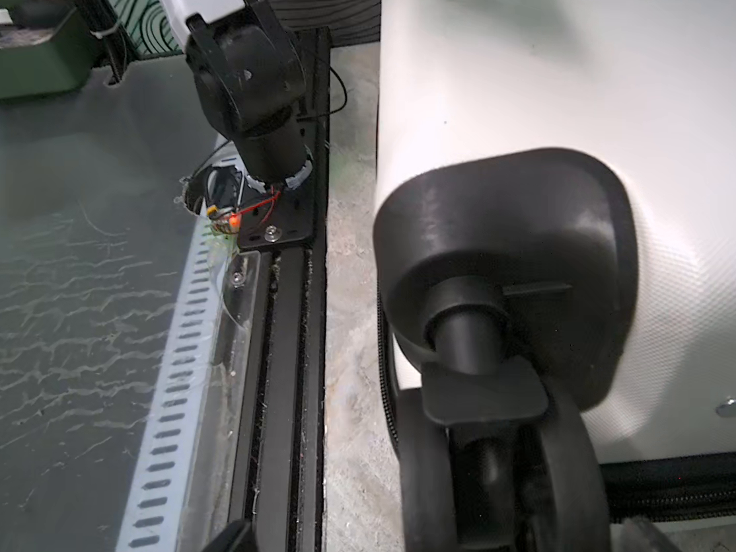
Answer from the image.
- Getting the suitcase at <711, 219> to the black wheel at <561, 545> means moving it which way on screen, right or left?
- Left
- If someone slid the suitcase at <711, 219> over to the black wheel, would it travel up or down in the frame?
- Down
